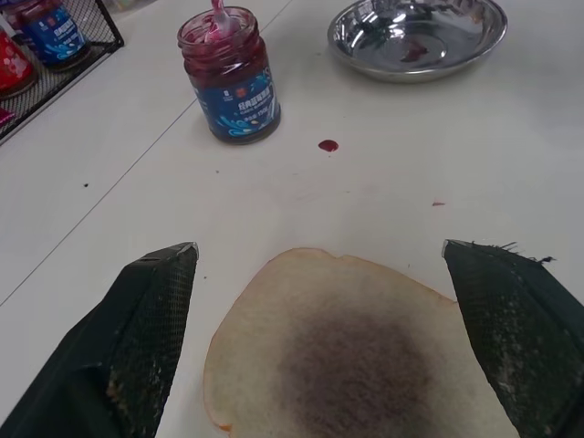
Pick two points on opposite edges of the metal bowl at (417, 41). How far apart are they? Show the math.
Real size ≈ 13.3 cm
Endpoints: (328, 41), (501, 41)
Size in pixels = 501 - 328 = 173 px
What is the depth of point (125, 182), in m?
0.276
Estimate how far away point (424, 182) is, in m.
0.223
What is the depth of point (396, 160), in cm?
23.9
